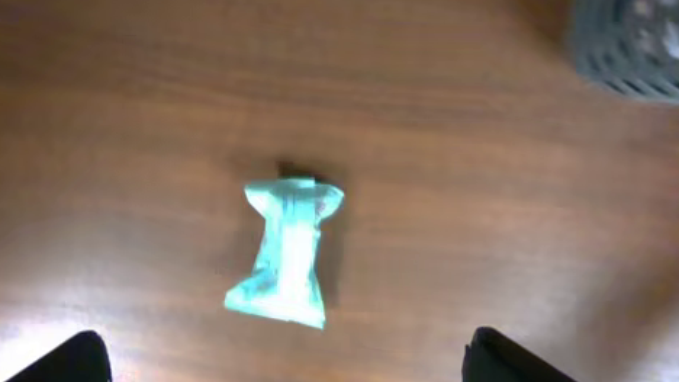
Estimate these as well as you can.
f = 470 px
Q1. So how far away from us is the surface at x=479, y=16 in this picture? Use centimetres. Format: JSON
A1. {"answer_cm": 39}

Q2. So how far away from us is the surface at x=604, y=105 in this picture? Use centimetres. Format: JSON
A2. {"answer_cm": 40}

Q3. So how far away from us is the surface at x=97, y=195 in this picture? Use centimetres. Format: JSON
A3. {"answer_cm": 39}

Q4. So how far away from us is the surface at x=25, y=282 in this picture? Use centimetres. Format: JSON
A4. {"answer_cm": 40}

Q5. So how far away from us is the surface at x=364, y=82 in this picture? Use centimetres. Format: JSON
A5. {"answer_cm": 39}

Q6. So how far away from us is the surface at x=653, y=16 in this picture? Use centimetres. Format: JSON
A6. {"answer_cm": 26}

